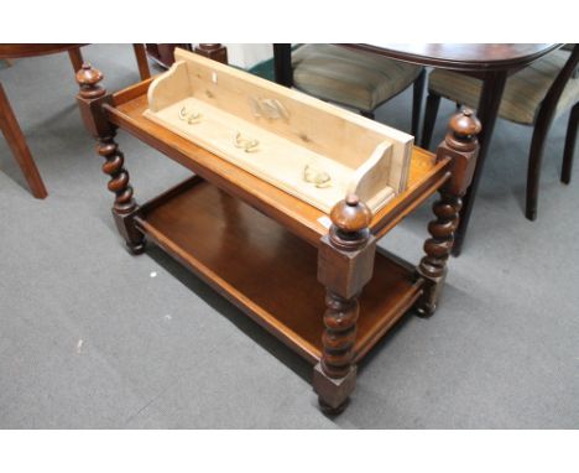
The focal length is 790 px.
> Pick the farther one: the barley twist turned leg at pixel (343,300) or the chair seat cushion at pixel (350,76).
The chair seat cushion lies farther out.
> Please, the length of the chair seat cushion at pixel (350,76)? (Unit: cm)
About 43 cm, I think.
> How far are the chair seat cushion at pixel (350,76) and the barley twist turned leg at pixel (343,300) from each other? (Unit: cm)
I get 115 cm.
